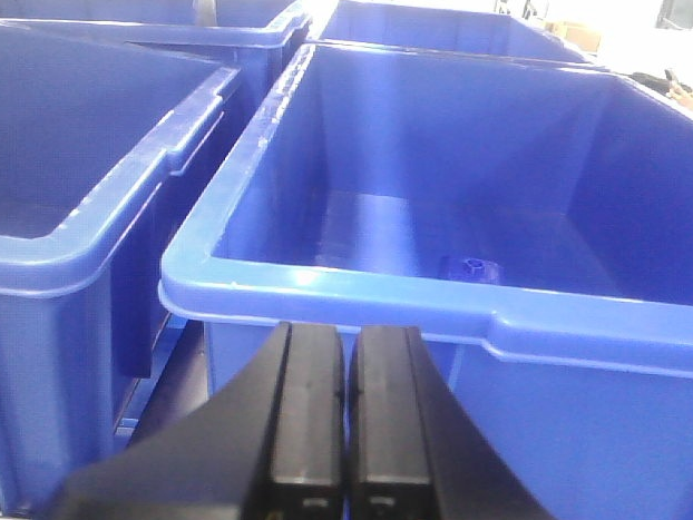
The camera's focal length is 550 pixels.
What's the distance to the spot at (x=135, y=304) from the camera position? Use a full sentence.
The range from the camera to the spot at (x=135, y=304) is 28.7cm.
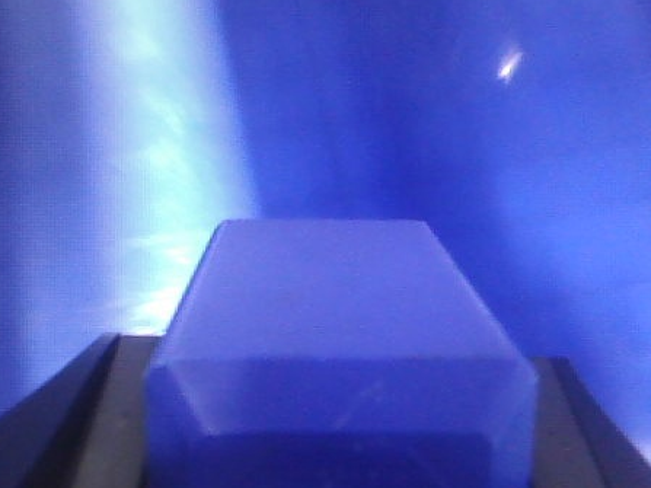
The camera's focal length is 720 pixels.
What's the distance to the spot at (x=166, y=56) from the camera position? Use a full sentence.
The range from the camera to the spot at (x=166, y=56) is 31.9cm.
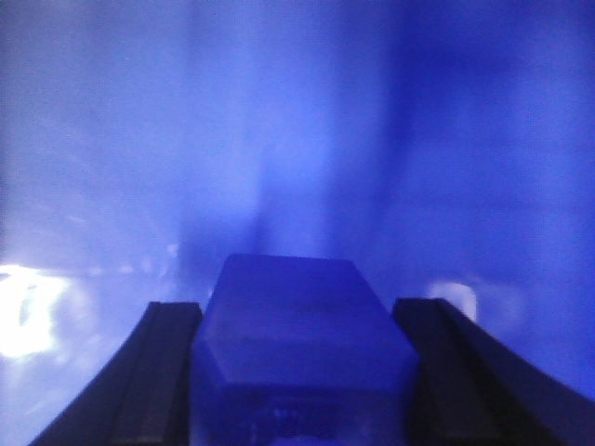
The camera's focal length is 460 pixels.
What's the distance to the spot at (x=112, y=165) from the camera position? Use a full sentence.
The range from the camera to the spot at (x=112, y=165) is 17.3cm.
